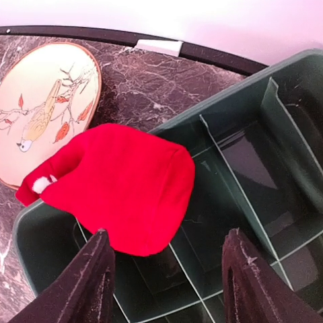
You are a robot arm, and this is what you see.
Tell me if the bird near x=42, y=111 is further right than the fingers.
No
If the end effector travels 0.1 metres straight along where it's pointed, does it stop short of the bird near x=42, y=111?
Yes
